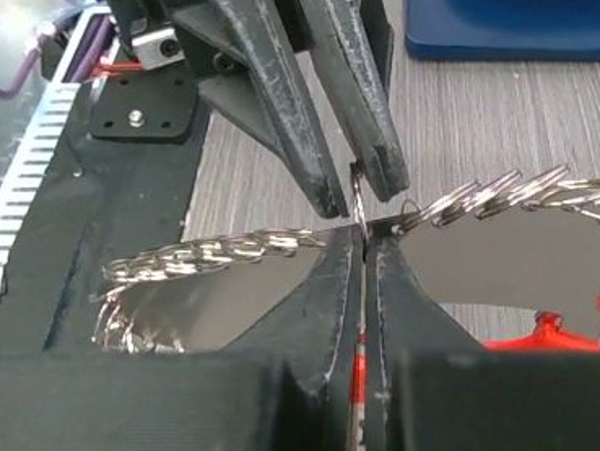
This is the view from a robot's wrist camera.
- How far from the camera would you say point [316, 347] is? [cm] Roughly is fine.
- 8 cm.
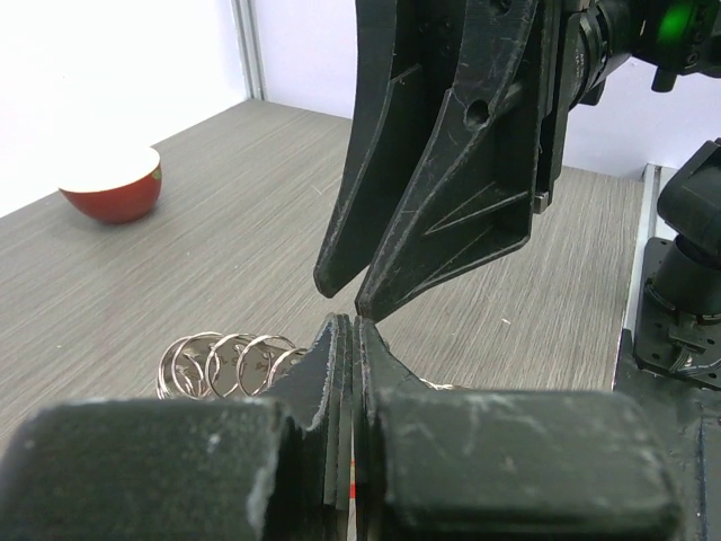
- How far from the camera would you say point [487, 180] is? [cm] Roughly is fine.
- 17 cm.
